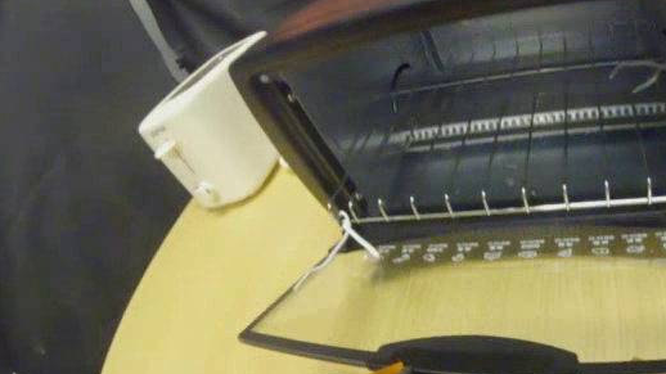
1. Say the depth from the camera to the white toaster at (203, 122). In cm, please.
44.6
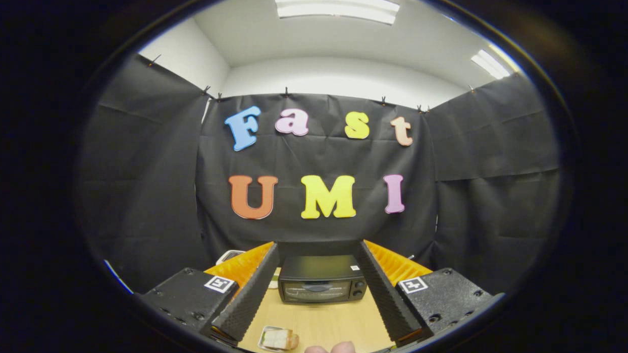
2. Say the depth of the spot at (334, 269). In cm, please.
55.8
